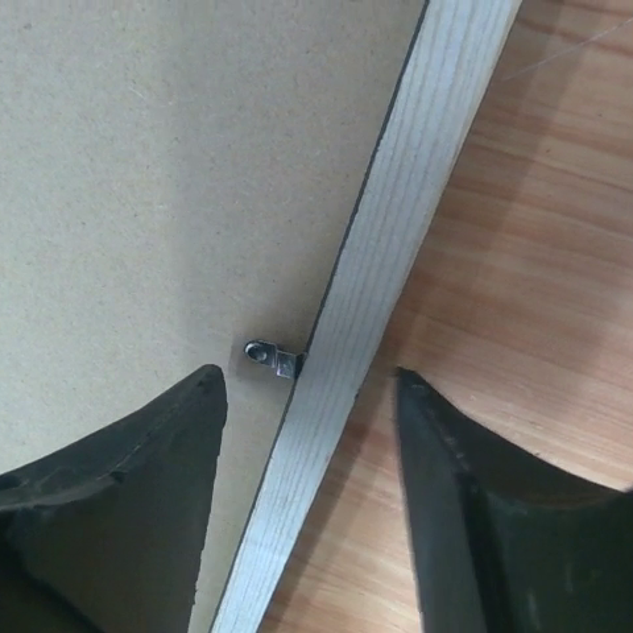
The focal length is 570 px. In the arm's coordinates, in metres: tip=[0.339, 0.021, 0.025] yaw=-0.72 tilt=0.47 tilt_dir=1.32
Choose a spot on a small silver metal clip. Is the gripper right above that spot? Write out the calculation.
Small silver metal clip: at (264, 352)
Going straight down, the gripper lands at: (308, 381)
Offset right in the image ≈ -0.014 m
Offset up in the image ≈ 0.004 m
Image right, in the arm's axes = (cos(yaw), sin(yaw)) = (cos(-0.72), sin(-0.72)) = (0.752, -0.659)
Image up, in the arm's axes = (-sin(yaw), cos(yaw)) = (0.659, 0.752)
Move = offset right * image right + offset up * image up = -0.014 * (0.752, -0.659) + 0.004 * (0.659, 0.752) = (-0.008, 0.012) m
Goal = tip + move = (0.339, 0.021) + (-0.008, 0.012) = (0.331, 0.033) m
Length of the move = sqrt((-0.008)^2 + 0.012^2) = 0.014 m
Lined up (within 0.02 m)? 0.014 < 0.02, so yes
